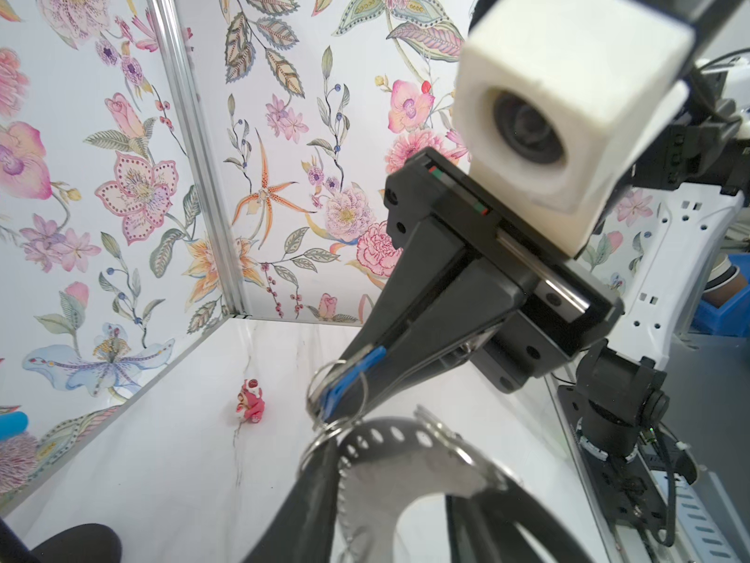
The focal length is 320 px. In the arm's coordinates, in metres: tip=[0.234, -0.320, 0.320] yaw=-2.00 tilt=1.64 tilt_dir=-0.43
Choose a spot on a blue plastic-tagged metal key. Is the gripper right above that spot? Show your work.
Blue plastic-tagged metal key: pixel (332, 395)
Where the gripper would land: below the image
Error right in the image: about -0.016 m
Error up in the image: about 0.009 m
Image right, in the arm's axes = (cos(yaw), sin(yaw)) = (cos(-2.00), sin(-2.00)) = (-0.416, -0.909)
Image up, in the arm's axes = (-sin(yaw), cos(yaw)) = (0.909, -0.416)
Move = error right * image right + error up * image up = -0.016 * (-0.416, -0.909) + 0.009 * (0.909, -0.416) = (0.015, 0.011) m
New position = tip + move = (0.234, -0.320) + (0.015, 0.011) = (0.249, -0.309) m
Length of the move = sqrt(0.015^2 + 0.011^2) = 0.019 m
Lined up (within 0.02 m)? 0.019 < 0.02, so yes
